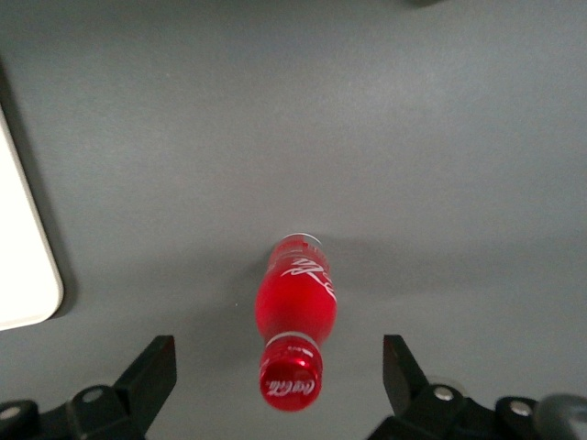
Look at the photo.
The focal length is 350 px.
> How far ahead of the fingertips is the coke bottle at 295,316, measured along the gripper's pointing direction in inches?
1.2
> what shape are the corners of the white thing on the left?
the corner you can see is rounded.
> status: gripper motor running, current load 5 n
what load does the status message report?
it reports a load of 5 n.
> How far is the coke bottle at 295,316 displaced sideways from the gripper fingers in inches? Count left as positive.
-0.3
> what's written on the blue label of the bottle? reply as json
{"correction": "the bottle's label is red, not blue", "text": "coca-cola"}
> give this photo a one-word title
soda
